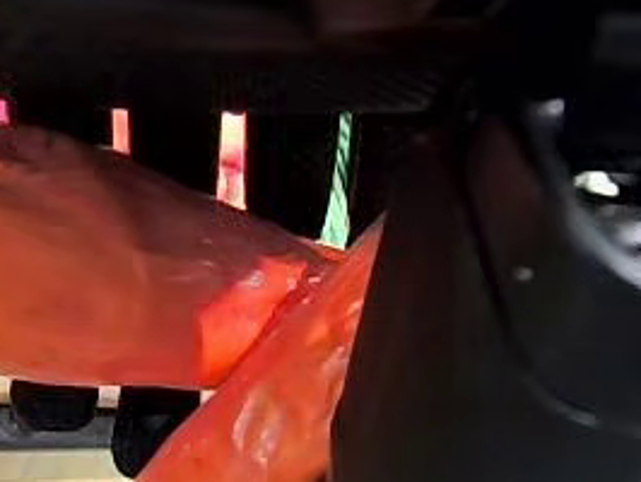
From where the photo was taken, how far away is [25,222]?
3.74 inches

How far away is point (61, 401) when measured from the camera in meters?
0.128

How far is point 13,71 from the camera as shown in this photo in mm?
76

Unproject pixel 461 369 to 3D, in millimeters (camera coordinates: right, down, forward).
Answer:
(11, 10, 59)

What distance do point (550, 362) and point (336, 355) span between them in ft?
0.118

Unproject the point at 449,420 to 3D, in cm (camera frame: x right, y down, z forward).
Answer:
(1.1, 1.5, 6.1)

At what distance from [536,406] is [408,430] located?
0.013m

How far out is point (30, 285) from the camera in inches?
3.76

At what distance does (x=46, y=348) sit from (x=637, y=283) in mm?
77

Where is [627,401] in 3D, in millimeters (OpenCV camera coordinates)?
(22, 12, 54)

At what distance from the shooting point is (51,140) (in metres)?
0.102

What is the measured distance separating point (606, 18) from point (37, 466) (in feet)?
1.498

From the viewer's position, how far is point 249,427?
9.1 centimetres

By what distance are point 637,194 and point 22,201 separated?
73 millimetres

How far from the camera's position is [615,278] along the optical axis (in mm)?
51

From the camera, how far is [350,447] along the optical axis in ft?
0.238

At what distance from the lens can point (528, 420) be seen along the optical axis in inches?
2.24

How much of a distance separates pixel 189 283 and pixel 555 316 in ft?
0.203
